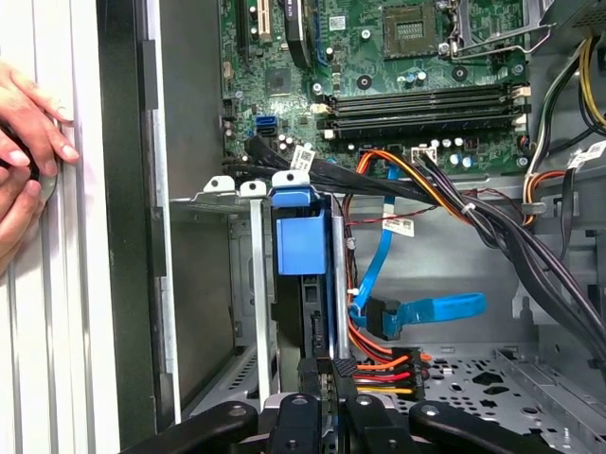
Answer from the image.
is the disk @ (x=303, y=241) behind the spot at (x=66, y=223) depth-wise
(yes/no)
no
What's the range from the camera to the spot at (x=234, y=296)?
33.4 centimetres
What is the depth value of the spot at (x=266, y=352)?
18.0 centimetres
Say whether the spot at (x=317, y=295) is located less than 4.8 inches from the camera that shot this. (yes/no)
no
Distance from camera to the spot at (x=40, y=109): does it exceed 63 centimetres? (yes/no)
no
